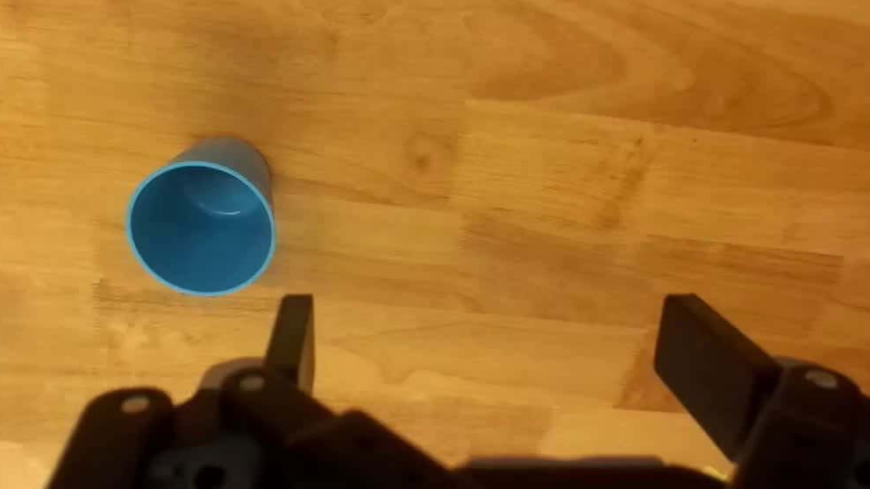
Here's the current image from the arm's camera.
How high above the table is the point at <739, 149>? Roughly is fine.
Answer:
0 cm
